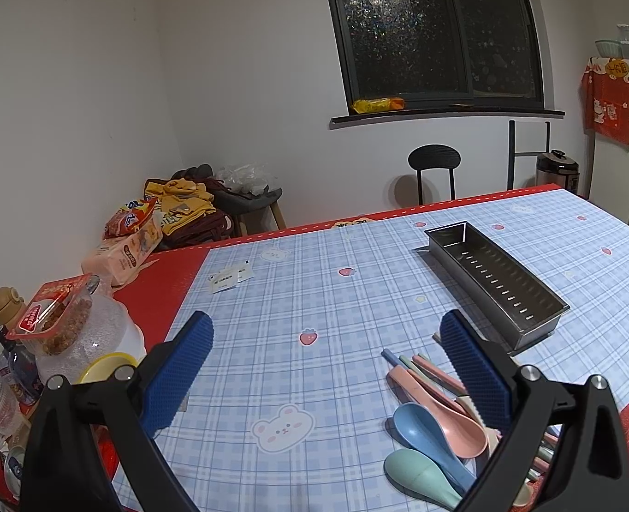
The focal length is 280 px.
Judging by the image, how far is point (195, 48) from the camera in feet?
3.307

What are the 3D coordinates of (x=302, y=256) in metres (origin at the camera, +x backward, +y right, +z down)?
(-0.580, -0.025, 0.000)

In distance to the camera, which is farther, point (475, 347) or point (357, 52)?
point (357, 52)

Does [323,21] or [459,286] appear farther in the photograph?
[323,21]

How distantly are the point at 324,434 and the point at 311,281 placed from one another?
11.15 inches

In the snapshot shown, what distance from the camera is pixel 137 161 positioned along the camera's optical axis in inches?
34.68

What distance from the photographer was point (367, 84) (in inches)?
48.80

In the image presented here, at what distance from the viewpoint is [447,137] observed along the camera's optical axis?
1278 millimetres

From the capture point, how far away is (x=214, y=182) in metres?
1.081

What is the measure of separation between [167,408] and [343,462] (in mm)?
227

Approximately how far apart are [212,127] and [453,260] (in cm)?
124.6

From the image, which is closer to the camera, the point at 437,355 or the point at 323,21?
the point at 437,355

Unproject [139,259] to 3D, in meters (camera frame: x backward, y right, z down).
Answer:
(-0.666, -0.474, 0.018)

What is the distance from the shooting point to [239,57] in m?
1.061

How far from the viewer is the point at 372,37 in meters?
1.116

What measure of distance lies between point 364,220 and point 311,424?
0.498 metres

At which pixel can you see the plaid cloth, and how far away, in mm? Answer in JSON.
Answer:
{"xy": [281, 308], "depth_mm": 449}

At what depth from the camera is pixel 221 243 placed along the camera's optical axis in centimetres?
70.2
